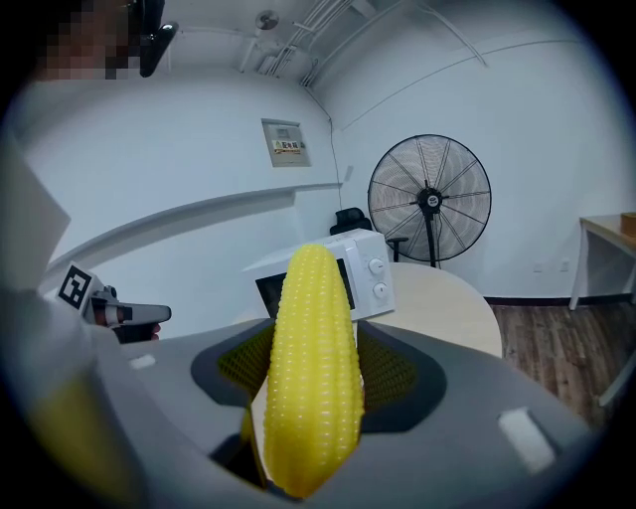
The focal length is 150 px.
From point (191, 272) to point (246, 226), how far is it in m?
0.59

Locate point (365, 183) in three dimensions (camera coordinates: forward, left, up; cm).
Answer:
(156.8, -53.3, 74.7)

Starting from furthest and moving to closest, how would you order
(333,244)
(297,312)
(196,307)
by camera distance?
(196,307) → (333,244) → (297,312)

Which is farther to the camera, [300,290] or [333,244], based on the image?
[333,244]

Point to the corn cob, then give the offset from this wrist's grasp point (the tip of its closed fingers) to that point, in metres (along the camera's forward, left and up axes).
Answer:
(310, 369), offset (-0.041, -0.003, -0.009)

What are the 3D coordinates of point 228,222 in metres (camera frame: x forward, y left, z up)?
(1.124, 0.744, 0.228)

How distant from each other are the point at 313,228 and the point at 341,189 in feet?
2.11

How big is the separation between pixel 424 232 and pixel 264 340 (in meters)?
1.10

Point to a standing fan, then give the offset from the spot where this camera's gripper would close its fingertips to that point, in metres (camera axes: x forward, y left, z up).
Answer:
[429,200], offset (0.643, -0.675, 0.348)

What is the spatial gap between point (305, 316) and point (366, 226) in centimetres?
167.3

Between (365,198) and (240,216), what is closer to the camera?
(240,216)

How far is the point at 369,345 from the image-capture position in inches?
2.91

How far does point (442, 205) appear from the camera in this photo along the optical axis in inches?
28.62

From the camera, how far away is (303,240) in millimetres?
1536

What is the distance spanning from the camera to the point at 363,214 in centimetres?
162.7

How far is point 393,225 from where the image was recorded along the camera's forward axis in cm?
92.4

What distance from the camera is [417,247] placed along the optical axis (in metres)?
0.91

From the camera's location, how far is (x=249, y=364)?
0.06 meters

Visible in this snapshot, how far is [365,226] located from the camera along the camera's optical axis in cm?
163.2
